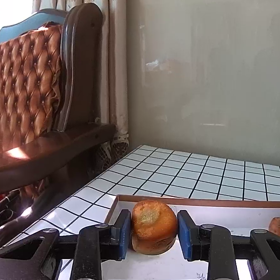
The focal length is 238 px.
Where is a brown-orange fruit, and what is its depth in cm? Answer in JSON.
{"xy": [154, 231], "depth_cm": 13.1}
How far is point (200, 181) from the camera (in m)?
0.464
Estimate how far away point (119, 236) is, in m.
0.105
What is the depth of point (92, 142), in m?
0.532
